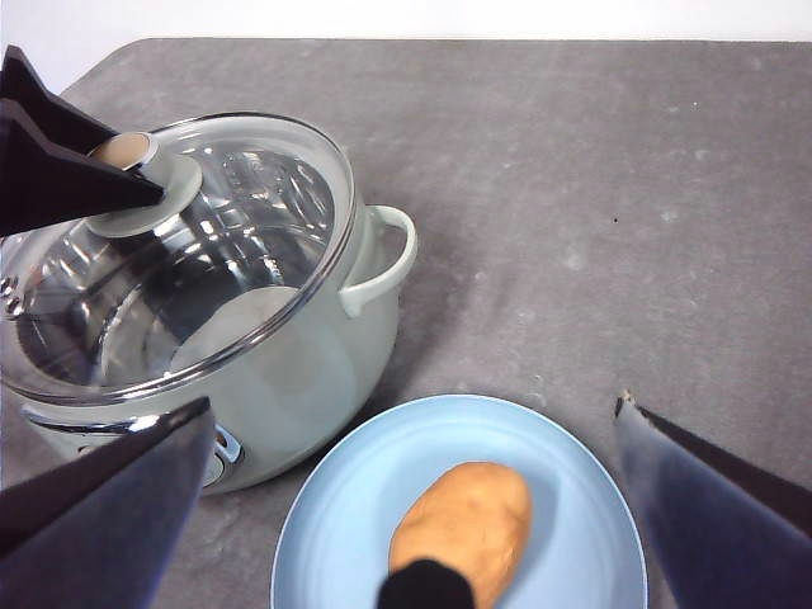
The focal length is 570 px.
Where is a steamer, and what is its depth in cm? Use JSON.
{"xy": [319, 368], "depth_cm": 32.8}
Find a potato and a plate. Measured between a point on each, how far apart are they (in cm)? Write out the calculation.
Potato: pixel (463, 525), depth ≈ 28.6 cm
Plate: pixel (584, 509), depth ≈ 33.3 cm
Difference across the image ≈ 7.4 cm
Depth difference = 33.3 - 28.6 = 4.7 cm
Distance = sqrt(difference across the image^2 + depth difference^2) = sqrt(7.4^2 + 4.7^2) = 8.8 cm
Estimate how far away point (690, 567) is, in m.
0.10
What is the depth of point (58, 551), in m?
0.08
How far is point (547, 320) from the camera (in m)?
0.43
